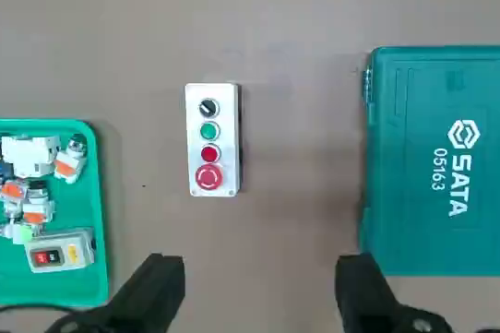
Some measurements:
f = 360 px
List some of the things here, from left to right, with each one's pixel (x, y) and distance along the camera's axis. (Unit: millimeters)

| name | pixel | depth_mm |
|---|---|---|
| white electrical connector | [34, 157] | 581 |
| white electrical connector | [212, 110] | 510 |

